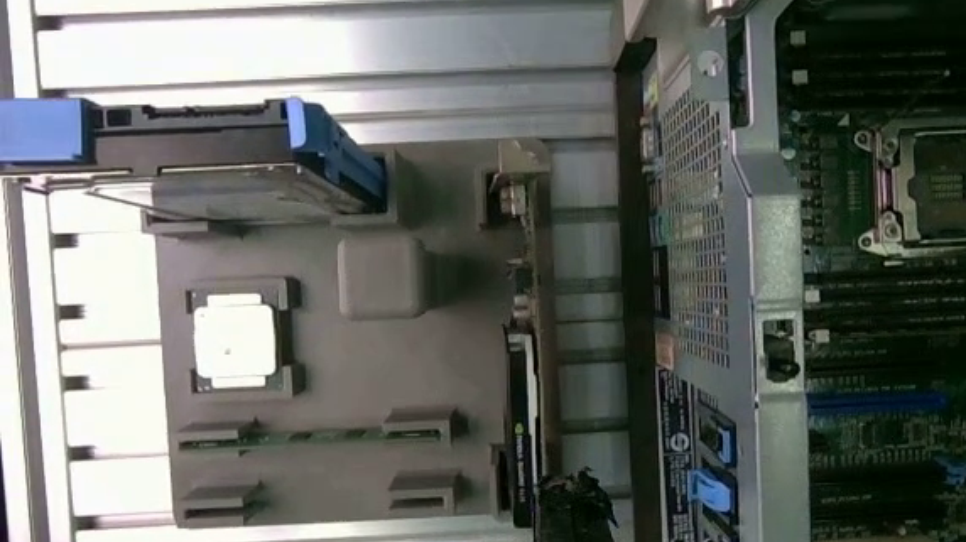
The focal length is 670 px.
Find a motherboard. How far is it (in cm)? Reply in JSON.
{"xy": [933, 135], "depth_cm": 35.7}
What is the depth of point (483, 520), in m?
0.38
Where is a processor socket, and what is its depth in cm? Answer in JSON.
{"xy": [948, 173], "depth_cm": 35.8}
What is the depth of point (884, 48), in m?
0.35
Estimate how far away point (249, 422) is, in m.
0.36
